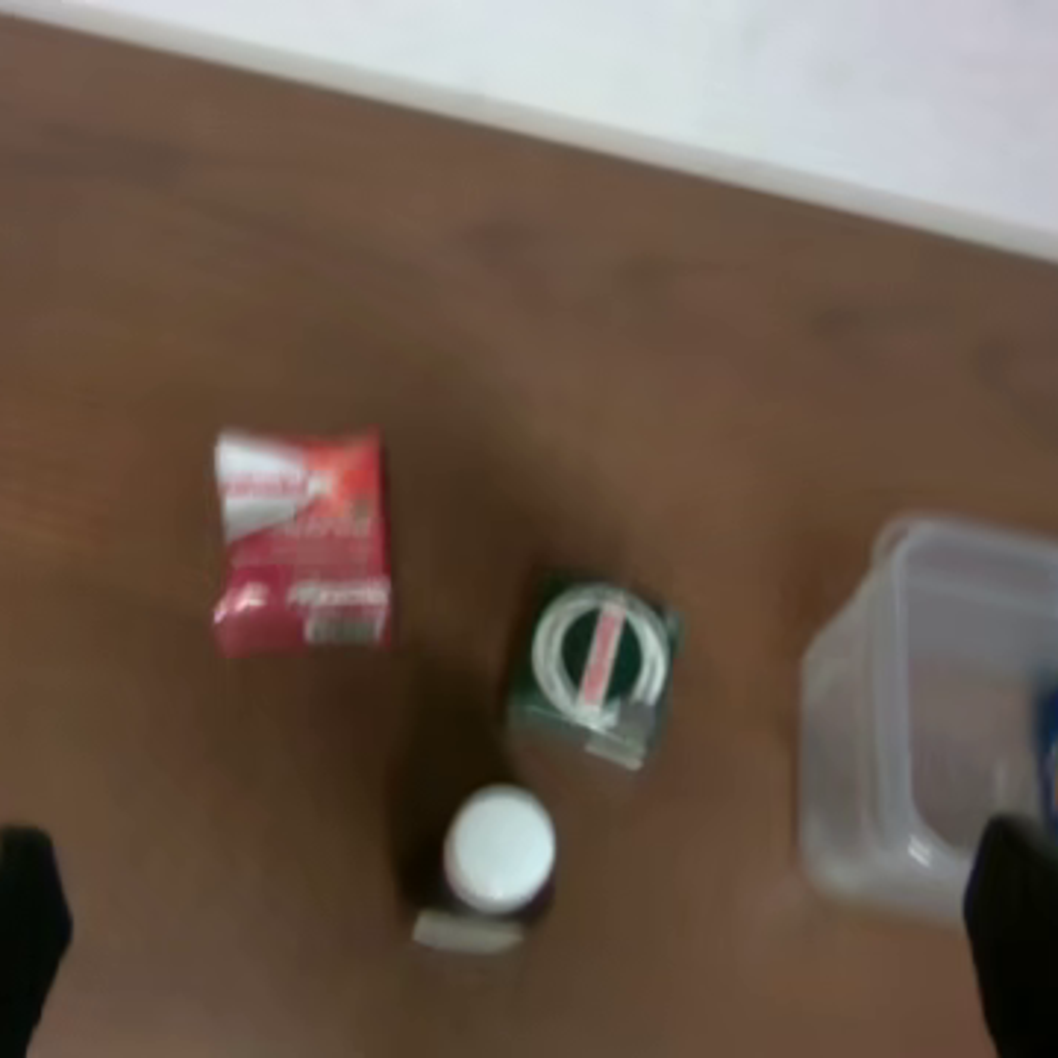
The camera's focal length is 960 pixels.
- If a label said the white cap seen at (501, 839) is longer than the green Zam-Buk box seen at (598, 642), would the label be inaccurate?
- yes
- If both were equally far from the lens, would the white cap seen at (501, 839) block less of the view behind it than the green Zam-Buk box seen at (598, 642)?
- yes
